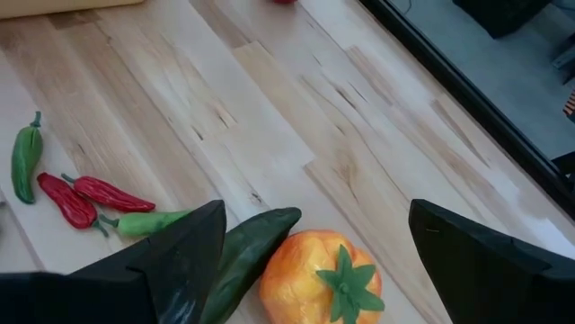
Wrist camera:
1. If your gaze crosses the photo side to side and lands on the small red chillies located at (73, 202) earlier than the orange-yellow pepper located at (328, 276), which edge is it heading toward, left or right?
Right
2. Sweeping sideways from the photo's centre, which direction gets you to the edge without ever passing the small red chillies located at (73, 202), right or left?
Right
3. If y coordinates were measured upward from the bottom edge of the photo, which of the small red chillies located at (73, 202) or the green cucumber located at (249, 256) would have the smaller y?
The green cucumber
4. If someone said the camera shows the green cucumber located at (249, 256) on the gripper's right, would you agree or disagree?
Disagree
